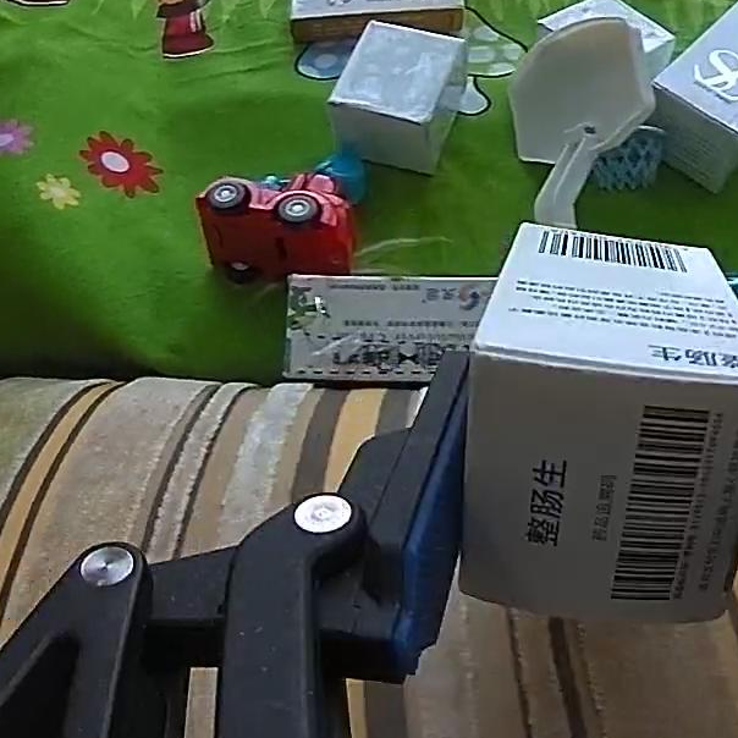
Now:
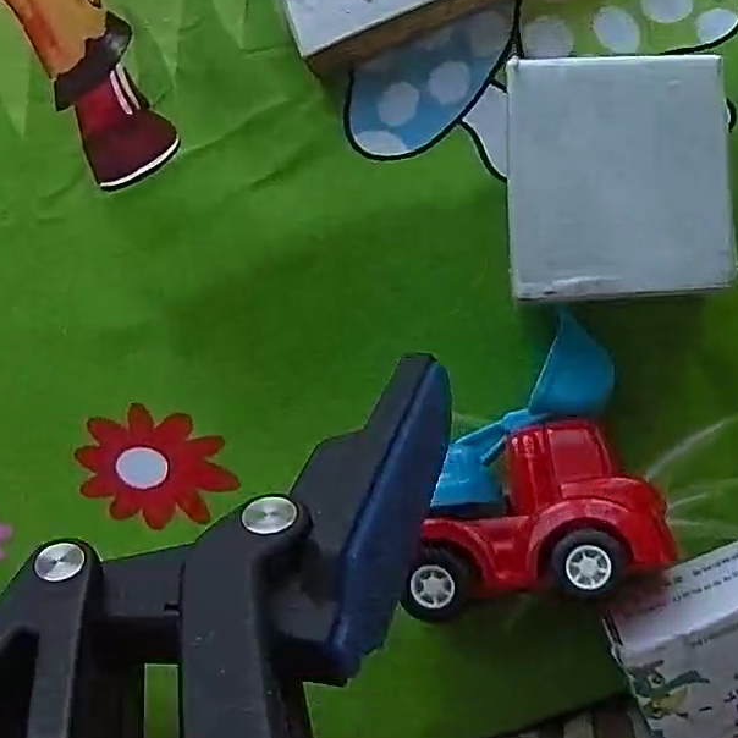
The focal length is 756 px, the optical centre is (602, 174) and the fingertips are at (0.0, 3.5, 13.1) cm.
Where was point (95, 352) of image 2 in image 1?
[121, 111]
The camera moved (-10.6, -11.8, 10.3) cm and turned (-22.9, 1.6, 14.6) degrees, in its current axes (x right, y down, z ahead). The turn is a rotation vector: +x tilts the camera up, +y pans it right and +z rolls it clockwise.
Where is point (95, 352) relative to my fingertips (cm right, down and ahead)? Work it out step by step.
In image 1: (121, 111)
Lens distortion: significant, but it mostly cancels in the depth
Corrected for the turn = (121, 111) rotated by (22.9, -1.6, -14.6) degrees = (6, -74)
Shift in y = -74 - 352 = -426 px
Pixels from centre = -74 - 174 = -248 px
Depth = (focal length * move down - pixels from centre * move ahead) / shift = (756 * (-11.8) - (-248) * 10.3) / (-426) = (-8920.8 - (-2554.4)) / (-426) = -6366.4 / (-426) = 14.9 cm
Right of the camera: about -12.2 cm
Down from the camera: about 4.3 cm
From the fingertips = (right, down, depth) - fingertips = (-12.2, 4.3, 14.9) - (0.0, 3.5, 13.1) = (-12.2, 0.8, 1.8) cm
Between the fingers? no
